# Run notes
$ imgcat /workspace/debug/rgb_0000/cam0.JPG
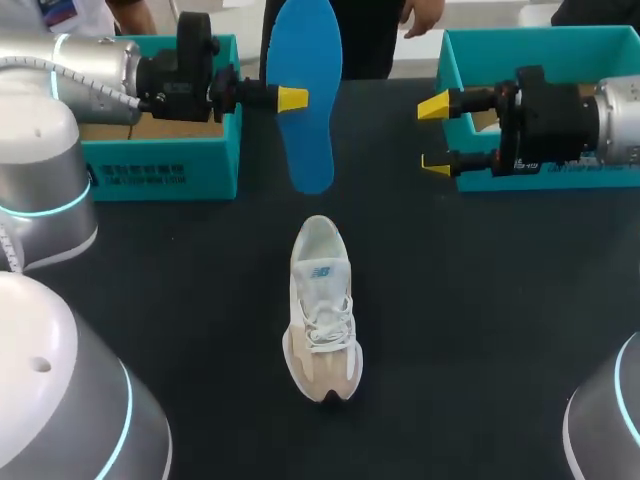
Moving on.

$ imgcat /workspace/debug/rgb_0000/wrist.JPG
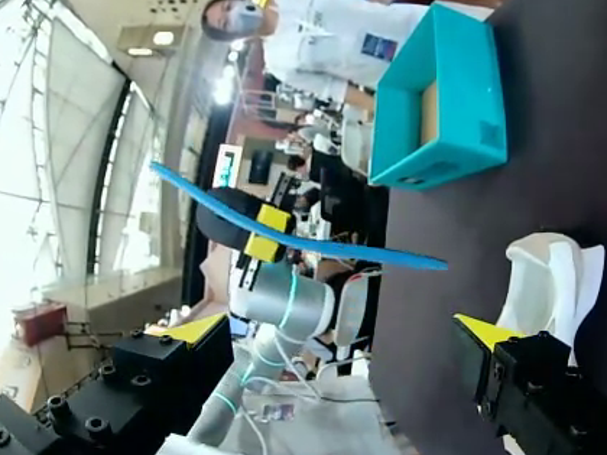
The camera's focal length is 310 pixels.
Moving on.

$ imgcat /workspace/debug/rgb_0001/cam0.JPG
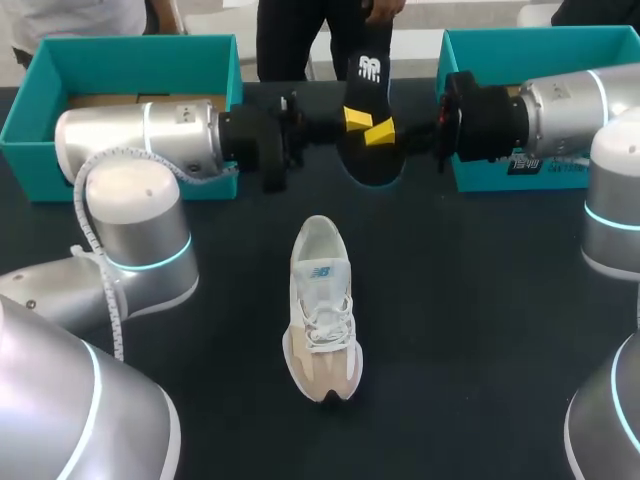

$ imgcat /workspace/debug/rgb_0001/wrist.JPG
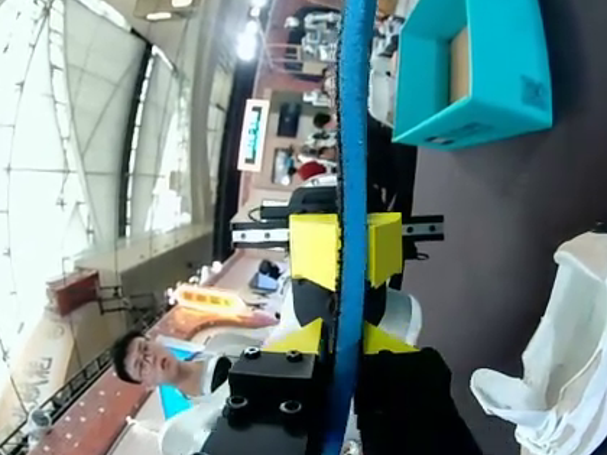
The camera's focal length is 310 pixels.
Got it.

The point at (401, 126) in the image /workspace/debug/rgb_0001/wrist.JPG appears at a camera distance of 63.9 centimetres.
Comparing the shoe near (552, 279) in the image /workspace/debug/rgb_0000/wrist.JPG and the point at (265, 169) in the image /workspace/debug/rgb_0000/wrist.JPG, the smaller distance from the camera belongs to the shoe near (552, 279) in the image /workspace/debug/rgb_0000/wrist.JPG.
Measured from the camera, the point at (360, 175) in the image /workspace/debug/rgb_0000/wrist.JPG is 211.9 centimetres away.
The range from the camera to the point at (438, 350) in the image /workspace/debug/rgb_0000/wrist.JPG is 56.5 centimetres.
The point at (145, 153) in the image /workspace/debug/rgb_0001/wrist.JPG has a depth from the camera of 607.2 centimetres.
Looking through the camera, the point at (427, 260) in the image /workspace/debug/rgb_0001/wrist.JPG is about 74.1 centimetres away.
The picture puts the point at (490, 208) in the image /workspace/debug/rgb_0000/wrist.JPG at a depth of 45.5 centimetres.
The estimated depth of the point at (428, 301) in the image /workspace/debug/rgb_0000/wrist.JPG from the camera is 64.7 centimetres.
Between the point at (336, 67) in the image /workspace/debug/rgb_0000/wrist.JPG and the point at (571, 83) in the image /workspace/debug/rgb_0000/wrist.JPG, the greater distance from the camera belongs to the point at (336, 67) in the image /workspace/debug/rgb_0000/wrist.JPG.
